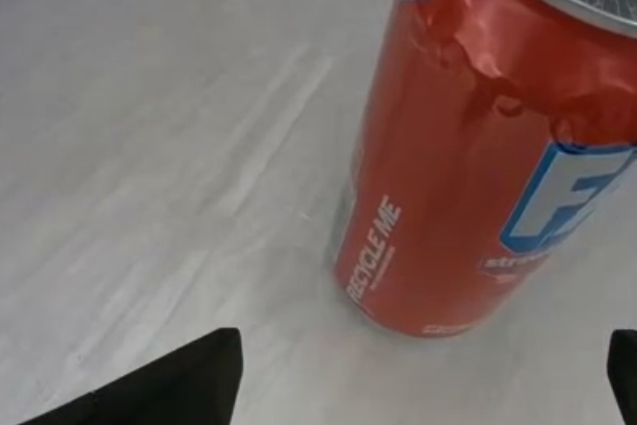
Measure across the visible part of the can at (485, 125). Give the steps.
Physical size ≈ 5.9 cm
Opposite edges: (371, 95), (631, 164)
Size in the image = sqrt((631 - 371)^2 + (164 - 95)^2) = 269 px
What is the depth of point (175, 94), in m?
0.215
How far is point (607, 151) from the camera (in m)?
0.100
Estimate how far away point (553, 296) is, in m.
0.204
